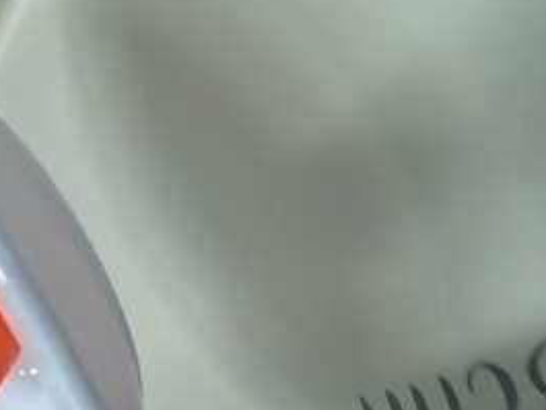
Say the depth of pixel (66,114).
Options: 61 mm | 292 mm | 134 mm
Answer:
292 mm
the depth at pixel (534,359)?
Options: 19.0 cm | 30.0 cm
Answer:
19.0 cm
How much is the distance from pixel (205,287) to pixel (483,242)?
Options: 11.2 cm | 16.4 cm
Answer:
11.2 cm
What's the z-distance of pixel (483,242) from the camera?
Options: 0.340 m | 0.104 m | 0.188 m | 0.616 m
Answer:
0.188 m
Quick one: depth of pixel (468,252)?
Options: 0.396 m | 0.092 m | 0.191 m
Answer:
0.191 m
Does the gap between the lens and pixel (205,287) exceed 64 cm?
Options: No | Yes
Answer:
No
